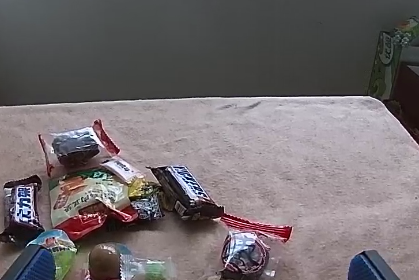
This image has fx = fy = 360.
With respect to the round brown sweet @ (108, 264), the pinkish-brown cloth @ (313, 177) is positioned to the right in the frame.
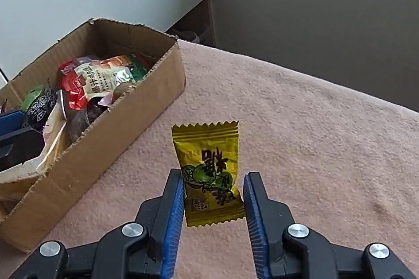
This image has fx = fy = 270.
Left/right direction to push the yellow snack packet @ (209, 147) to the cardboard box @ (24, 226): left.
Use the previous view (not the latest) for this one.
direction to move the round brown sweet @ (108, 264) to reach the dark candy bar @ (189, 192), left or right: right
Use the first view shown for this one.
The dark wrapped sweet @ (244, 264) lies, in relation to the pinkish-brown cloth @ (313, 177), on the left side of it in the image.
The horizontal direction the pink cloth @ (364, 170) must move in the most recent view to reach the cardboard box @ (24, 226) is left.
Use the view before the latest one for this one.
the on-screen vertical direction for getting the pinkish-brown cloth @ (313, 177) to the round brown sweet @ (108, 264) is down
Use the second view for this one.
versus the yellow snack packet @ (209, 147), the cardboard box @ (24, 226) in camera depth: farther
